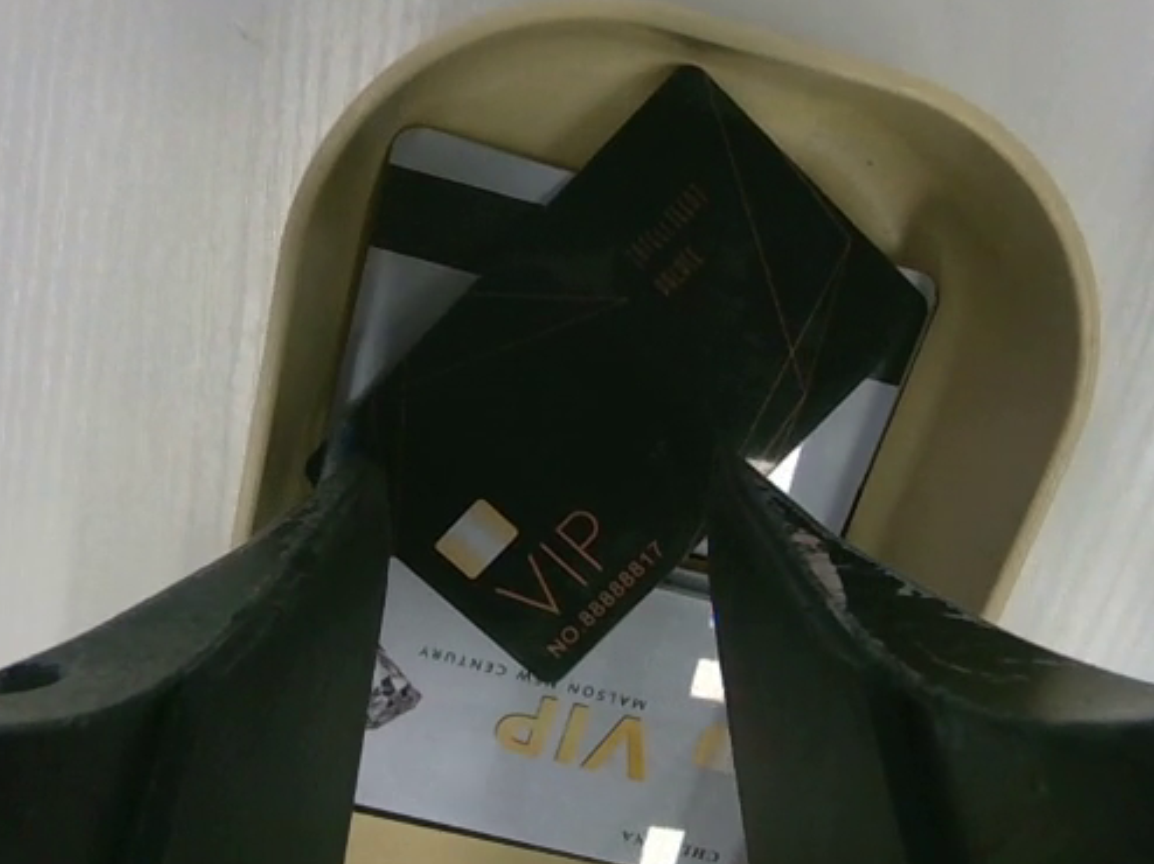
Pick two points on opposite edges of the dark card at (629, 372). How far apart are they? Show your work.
Actual size ~ 8.1 cm
Edge pixels: (422, 576), (816, 190)
Size in the image = sqrt((816 - 422)**2 + (576 - 190)**2) = 552 px
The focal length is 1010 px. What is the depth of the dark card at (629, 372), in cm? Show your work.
Distance = focal length * actual size / size in the image = 1010 * 8.1 / 552 = 14.8 cm
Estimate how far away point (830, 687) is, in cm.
8.2
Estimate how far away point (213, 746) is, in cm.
7.3
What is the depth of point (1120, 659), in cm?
18.5
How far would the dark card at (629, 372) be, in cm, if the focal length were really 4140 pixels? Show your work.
Distance = focal length * actual size / size in the image = 4140 * 8.1 / 552 = 60.8 cm
